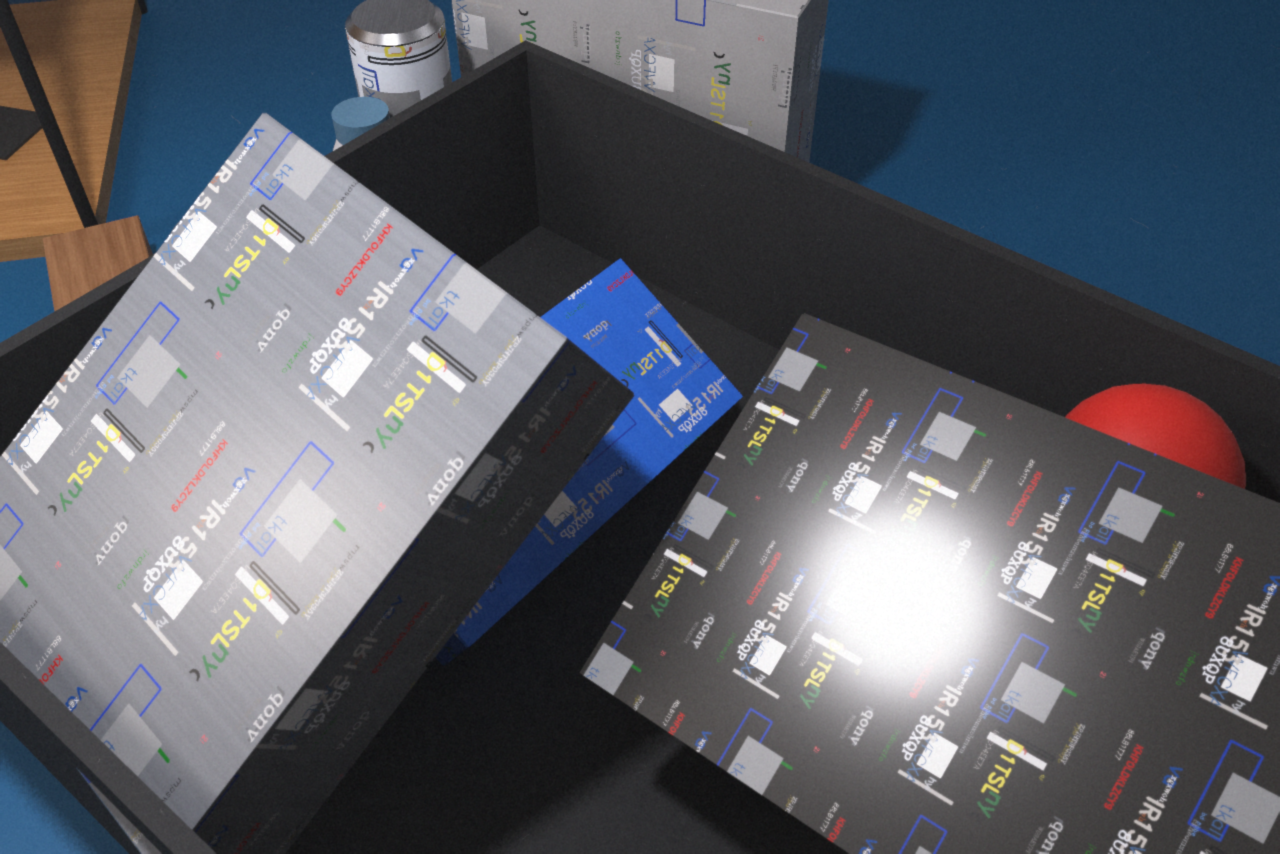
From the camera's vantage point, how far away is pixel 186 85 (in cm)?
85.1

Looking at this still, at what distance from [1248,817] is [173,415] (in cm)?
35.7

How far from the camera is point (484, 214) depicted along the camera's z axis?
68.7cm

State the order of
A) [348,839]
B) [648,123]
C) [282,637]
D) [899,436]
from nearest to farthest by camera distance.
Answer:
1. [282,637]
2. [899,436]
3. [348,839]
4. [648,123]

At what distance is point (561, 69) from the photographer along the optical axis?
0.640m

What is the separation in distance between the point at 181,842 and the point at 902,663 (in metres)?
0.223

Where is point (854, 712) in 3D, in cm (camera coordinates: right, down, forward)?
(6.9, 9.1, 38.4)

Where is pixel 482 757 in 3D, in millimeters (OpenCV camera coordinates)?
(-64, 135, 490)

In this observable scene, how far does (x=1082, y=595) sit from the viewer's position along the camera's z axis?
37.1 centimetres

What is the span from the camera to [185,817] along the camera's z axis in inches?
14.51

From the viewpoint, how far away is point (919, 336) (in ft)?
1.919

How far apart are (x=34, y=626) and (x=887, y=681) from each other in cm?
28.8

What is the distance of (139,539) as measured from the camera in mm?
404

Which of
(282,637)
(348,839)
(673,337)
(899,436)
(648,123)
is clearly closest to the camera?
(282,637)

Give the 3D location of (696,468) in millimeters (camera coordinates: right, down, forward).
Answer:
(28, 21, 598)

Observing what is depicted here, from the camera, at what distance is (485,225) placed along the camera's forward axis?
2.271 feet

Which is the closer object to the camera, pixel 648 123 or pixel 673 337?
pixel 673 337

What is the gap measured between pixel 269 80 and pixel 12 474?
499 mm

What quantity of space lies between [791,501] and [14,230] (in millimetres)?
532

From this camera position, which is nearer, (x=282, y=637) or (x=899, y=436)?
(x=282, y=637)

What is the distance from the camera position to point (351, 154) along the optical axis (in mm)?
583

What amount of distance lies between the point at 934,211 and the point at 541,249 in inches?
9.68
